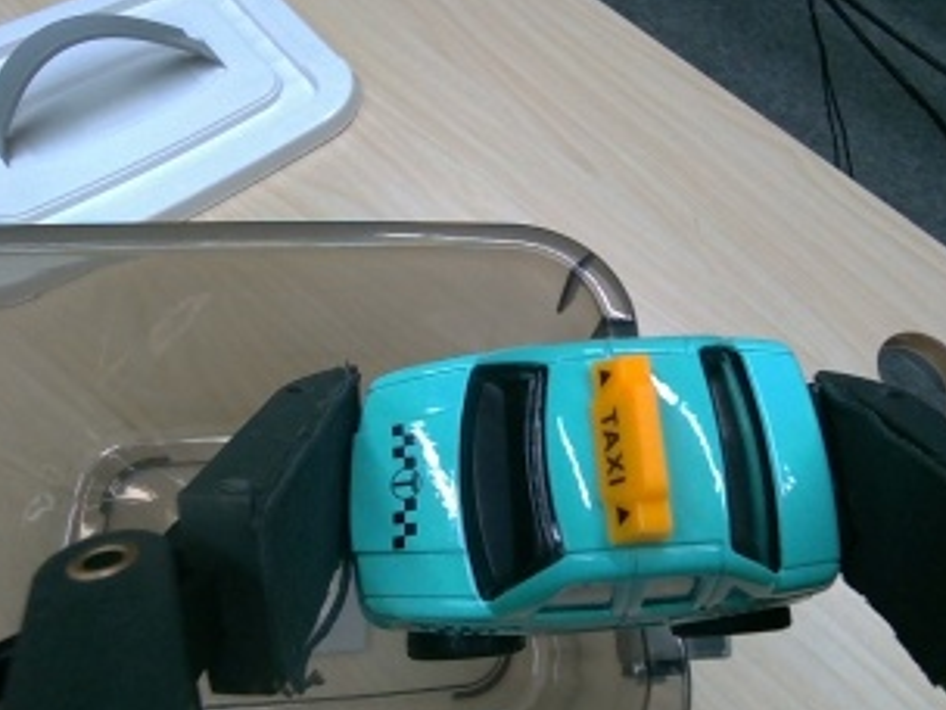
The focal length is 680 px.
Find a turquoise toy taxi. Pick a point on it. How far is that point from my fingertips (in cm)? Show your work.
Where the fingertips would meet: at (577, 419), depth ≈ 11.2 cm
Turquoise toy taxi: at (595, 468), depth ≈ 7.1 cm
Ahead = object depth - fingertip depth = 7.1 - 11.2 = -4.1 cm
Right of the fingertips ≈ -0.1 cm
Down from the fingertips ≈ 0.2 cm
Straight-line distance = √(ahead² + right² + down²) = √((-4.1)² + (-0.1)² + 0.2²) = 4.1 cm
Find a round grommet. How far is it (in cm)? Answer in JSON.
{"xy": [922, 369], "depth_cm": 36.0}
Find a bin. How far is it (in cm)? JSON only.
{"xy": [178, 328], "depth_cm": 23.7}
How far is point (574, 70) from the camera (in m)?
0.424
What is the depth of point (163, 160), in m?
0.359
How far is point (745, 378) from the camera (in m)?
0.077
